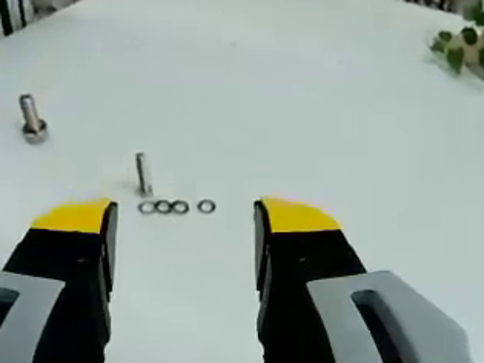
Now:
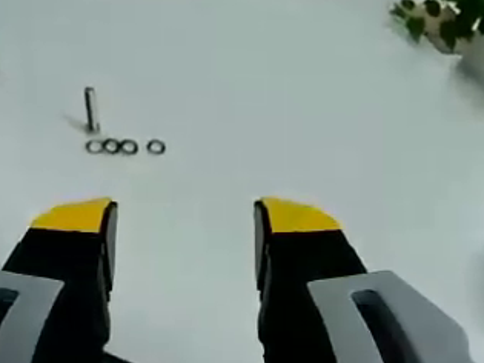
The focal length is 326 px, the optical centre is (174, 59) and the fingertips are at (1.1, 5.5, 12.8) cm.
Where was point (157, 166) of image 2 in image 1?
[207, 224]
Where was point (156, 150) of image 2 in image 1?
[206, 209]
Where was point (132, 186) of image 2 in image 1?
[182, 241]
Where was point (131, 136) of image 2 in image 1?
[182, 197]
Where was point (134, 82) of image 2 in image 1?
[183, 144]
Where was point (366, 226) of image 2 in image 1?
[408, 262]
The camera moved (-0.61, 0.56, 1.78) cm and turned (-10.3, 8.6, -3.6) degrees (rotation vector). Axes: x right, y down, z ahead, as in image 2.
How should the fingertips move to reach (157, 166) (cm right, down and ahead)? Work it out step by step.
Same point in image 1: (207, 224)
Lens distortion: too large to triangulate
Estimated depth ~ 30.1 cm
Right of the camera ~ -1.7 cm
Down from the camera ~ 10.4 cm
From the fingertips = (right, down, depth) - fingertips = (-1.7, 10.4, 30.1) - (1.1, 5.5, 12.8) = (-2.8, 4.9, 17.3) cm
Would closing now pinch that exact spot? no
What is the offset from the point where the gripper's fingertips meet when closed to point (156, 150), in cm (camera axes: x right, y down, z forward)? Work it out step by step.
Same point in image 1: (206, 209)
Lens distortion: too large to triangulate
Estimated depth ~ 31.6 cm
Right of the camera ~ -1.8 cm
Down from the camera ~ 9.1 cm
From the fingertips = (right, down, depth) - fingertips = (-1.8, 9.1, 31.6) - (1.1, 5.5, 12.8) = (-2.9, 3.6, 18.8) cm
Would closing now pinch that exact spot? no
